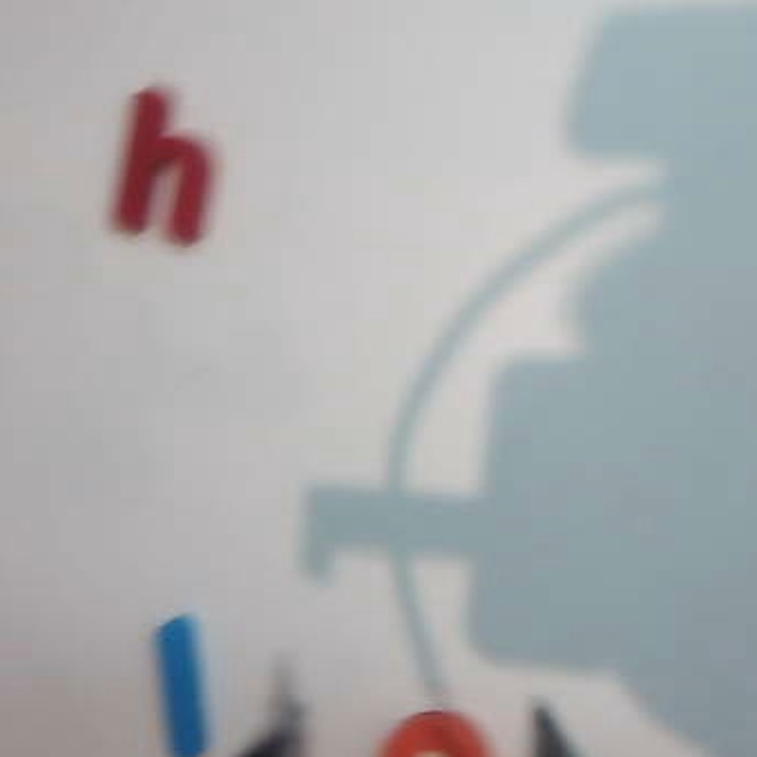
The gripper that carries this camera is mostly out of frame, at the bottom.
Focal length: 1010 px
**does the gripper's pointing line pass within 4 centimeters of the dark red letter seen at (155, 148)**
no

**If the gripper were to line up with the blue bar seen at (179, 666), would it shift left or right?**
left

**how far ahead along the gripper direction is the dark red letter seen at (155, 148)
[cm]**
around 14 centimeters

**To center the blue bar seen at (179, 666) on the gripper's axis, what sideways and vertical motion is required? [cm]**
6 centimeters to the left; 10 centimeters down

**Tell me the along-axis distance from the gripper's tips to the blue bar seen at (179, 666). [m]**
around 0.09 meters

